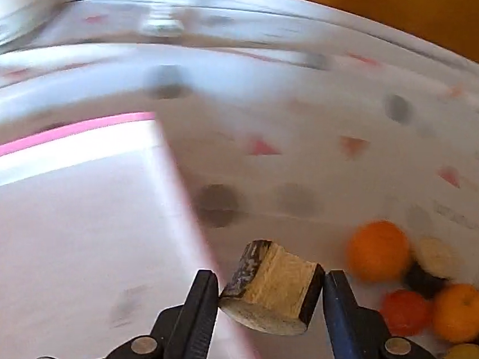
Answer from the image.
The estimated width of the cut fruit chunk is 3 centimetres.
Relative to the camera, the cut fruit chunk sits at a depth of 11 centimetres.
